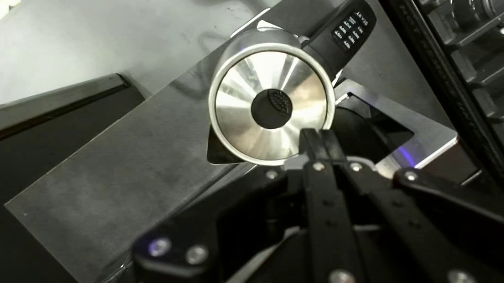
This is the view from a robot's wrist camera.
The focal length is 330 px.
### Which edge of the photo, right or left, is the handle farther from?
Left

### Sorting by position in the frame with the highest in the image listed first, which of the handle or the kettle comes first?
The handle

### If the image were mistakenly rotated 180 degrees, which side of centre would the handle land on, right or left?
Left

